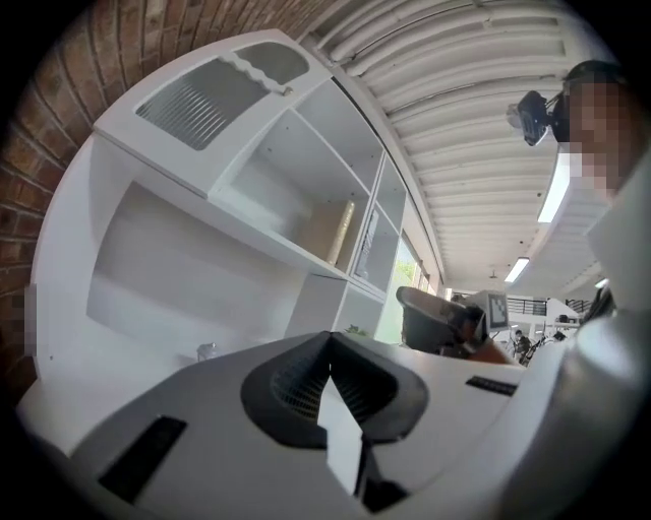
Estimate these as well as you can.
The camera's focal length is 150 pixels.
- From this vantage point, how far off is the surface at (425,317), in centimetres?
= 19.8
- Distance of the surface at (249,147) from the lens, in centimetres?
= 26.7
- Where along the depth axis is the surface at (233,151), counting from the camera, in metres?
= 0.219
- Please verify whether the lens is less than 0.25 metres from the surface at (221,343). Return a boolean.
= False
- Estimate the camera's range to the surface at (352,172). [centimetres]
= 46.6
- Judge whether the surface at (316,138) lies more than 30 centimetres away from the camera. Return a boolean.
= True
